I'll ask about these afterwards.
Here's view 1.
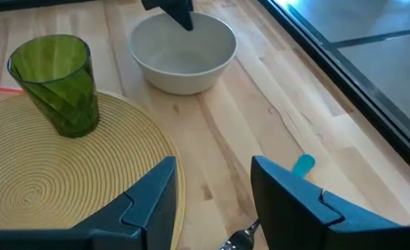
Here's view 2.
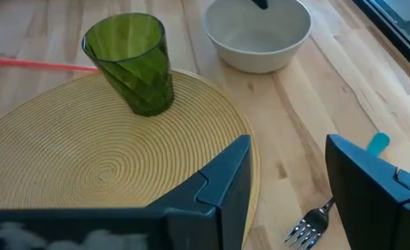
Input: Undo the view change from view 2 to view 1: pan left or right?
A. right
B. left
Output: B
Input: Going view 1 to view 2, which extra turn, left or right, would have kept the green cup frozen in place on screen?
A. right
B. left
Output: A
